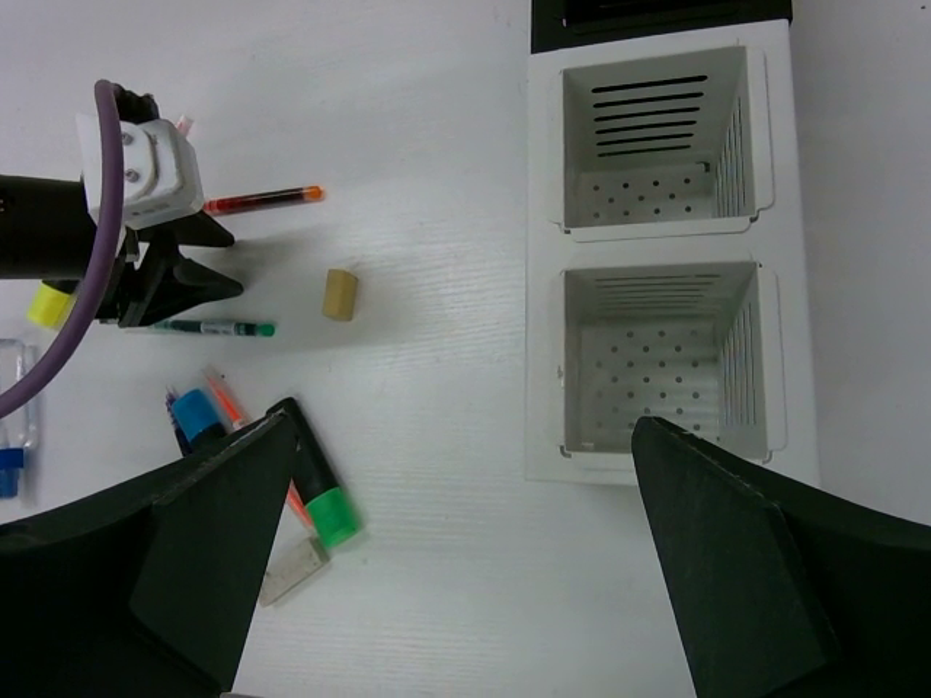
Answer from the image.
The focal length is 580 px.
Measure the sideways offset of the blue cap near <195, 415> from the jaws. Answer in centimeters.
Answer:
19.1 cm left
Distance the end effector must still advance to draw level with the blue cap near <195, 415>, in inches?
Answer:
5.8 in
